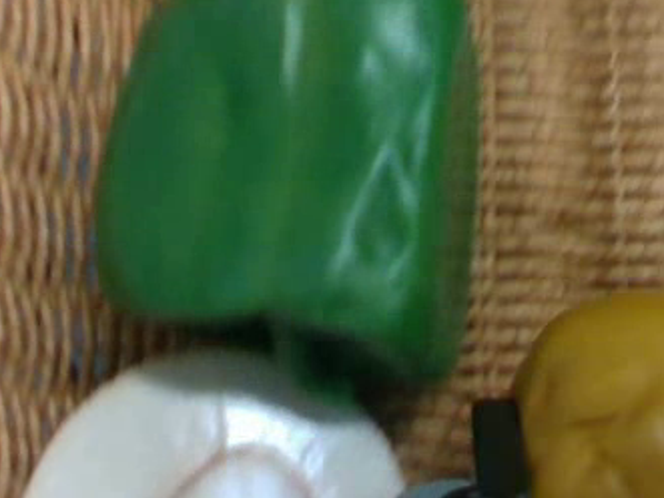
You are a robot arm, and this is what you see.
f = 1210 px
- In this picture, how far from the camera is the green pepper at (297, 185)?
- roughly 0.210 meters
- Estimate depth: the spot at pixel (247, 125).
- roughly 0.215 meters
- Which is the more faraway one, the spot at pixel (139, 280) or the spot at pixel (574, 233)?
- the spot at pixel (574, 233)
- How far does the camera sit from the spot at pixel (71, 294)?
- roughly 0.258 meters
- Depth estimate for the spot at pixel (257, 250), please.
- roughly 0.210 meters
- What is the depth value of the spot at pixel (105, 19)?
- roughly 0.274 meters
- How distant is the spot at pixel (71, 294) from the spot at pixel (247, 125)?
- roughly 0.066 meters
